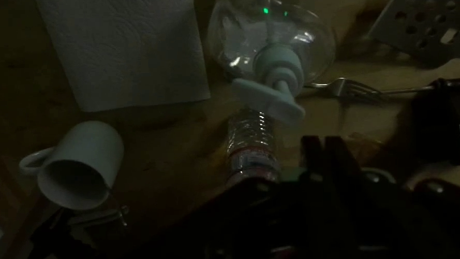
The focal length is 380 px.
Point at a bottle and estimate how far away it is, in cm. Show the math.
Pixel: (251, 158)
Edges: (227, 146), (274, 146)
Size in the image = 274 - 227 = 47 px
True size ≈ 5.5 cm
Depth = focal length × true size / size in the image = 380 × 5.5 / 47 = 44.5 cm
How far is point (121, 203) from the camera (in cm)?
60.1
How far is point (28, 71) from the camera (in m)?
0.472
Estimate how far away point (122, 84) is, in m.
0.482
